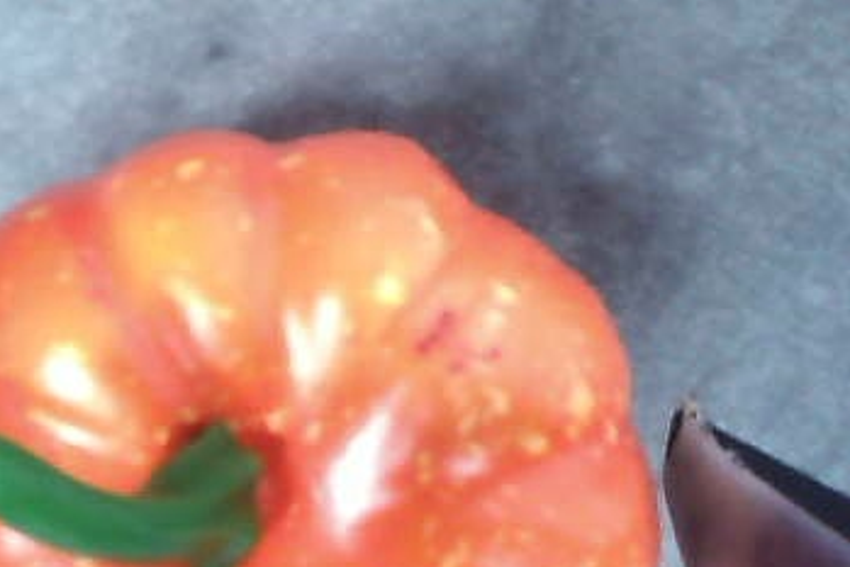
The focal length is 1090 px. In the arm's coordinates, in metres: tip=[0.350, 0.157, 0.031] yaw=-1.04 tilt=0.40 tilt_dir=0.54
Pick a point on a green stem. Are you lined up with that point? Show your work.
Green stem: pixel (108, 504)
Going straight down, the gripper lands at: (286, 439)
Error right in the image ≈ -0.015 m
Error up in the image ≈ 0.003 m
Image right, in the arm's axes = (cos(yaw), sin(yaw)) = (cos(-1.04), sin(-1.04)) = (0.506, -0.862)
Image up, in the arm's axes = (-sin(yaw), cos(yaw)) = (0.862, 0.506)
Move = error right * image right + error up * image up = -0.015 * (0.506, -0.862) + 0.003 * (0.862, 0.506) = (-0.005, 0.014) m
Target = tip + move = (0.350, 0.157) + (-0.005, 0.014) = (0.345, 0.171) m
Distance to move = sqrt((-0.005)^2 + 0.014^2) = 0.015 m
Lined up (within 0.02 m)? 0.015 < 0.02, so yes
